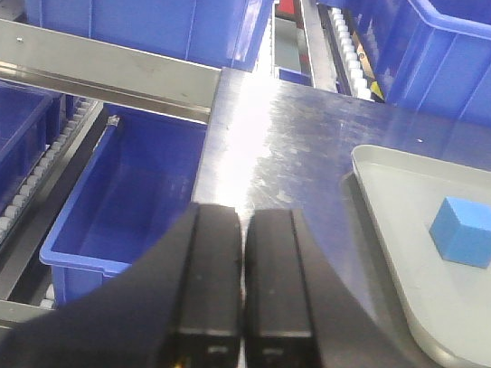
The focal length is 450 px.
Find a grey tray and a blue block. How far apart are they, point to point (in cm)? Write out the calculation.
Grey tray: pixel (471, 316), depth ~ 28.6 cm
Blue block: pixel (467, 232), depth ~ 31.4 cm
Offset across the image ~ 4.8 cm
Depth offset = 31.4 - 28.6 = 2.8 cm
Straight-line distance = sqrt(offset across the image**2 + depth offset**2) = sqrt(4.8**2 + 2.8**2) = 5.6 cm
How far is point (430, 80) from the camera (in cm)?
61.0
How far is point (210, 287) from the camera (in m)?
0.08
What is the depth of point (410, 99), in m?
0.63
